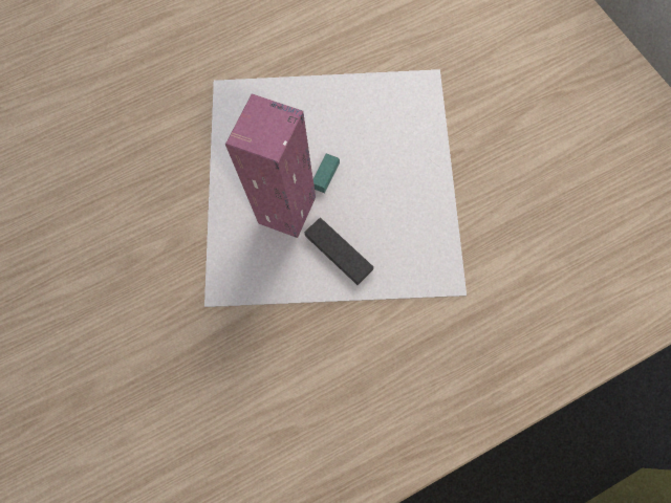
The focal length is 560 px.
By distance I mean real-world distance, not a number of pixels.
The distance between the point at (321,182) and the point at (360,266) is 104 mm.
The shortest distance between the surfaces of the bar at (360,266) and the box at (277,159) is 6 mm.
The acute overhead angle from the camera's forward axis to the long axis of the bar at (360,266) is 41 deg.
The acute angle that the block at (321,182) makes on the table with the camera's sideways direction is 66 deg.
